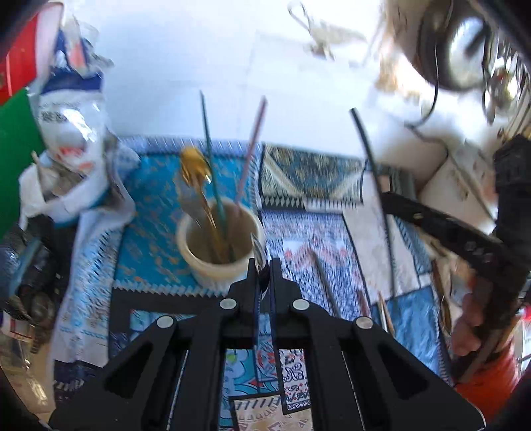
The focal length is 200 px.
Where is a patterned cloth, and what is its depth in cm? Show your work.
Pixel: (295, 178)
Edge pixels: (307, 210), (312, 152)
Span in the image = sqrt((312 - 307)^2 + (210 - 152)^2) = 58 px
True span ≈ 11.6 cm
Distance = focal length * true span / span in the image = 200 * 11.6 / 58 = 40.0 cm
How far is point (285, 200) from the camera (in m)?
0.383
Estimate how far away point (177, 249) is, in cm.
27.7
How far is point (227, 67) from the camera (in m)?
0.241
